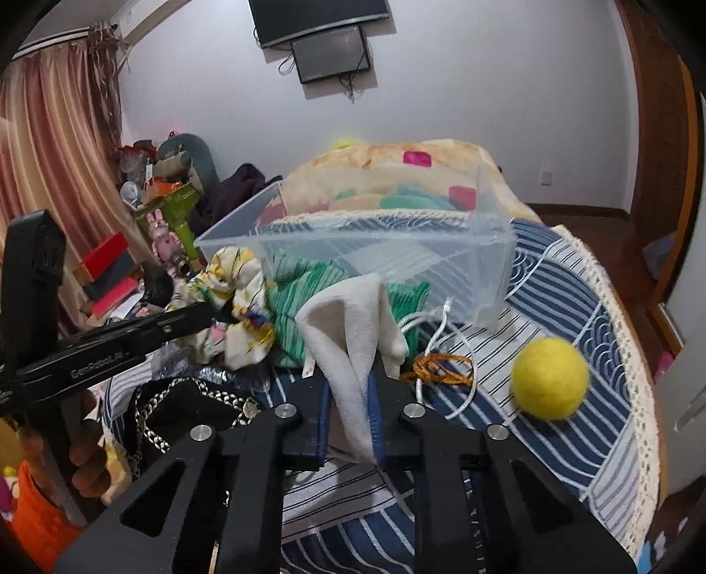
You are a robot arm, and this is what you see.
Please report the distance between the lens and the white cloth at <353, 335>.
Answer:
around 10.7 cm
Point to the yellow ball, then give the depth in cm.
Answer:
<549, 377>, 9.7 cm
